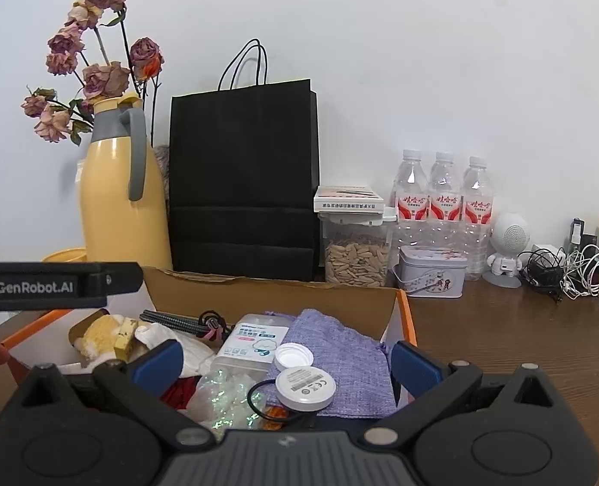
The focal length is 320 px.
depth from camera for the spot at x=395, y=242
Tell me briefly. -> 0.53 m, roughly.
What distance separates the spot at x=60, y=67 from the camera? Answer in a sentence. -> It's about 0.42 m away.
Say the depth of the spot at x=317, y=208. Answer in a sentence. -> It's 0.44 m away.
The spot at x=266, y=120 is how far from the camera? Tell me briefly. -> Looks like 0.47 m.
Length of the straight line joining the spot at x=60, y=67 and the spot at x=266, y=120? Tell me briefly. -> Approximately 0.44 m.
